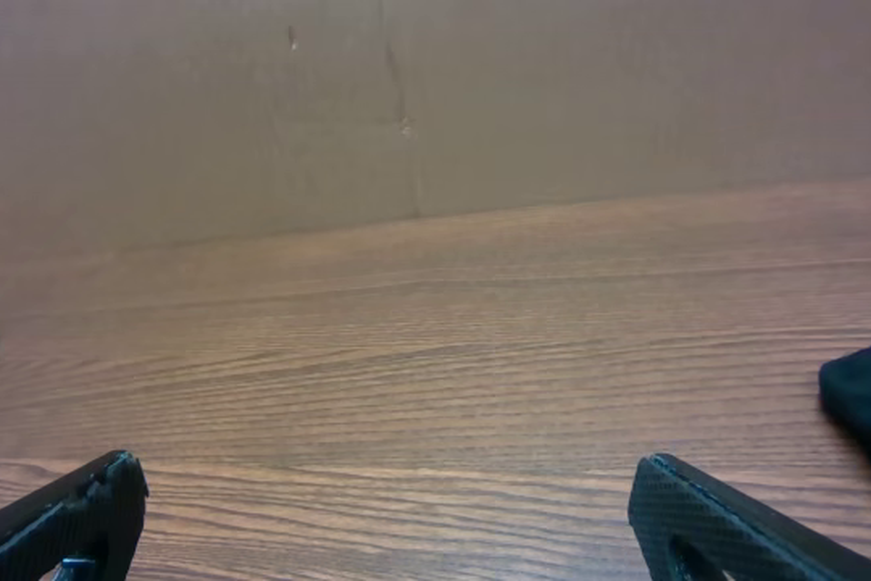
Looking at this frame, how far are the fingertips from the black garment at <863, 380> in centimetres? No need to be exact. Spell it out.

Thirty-one centimetres

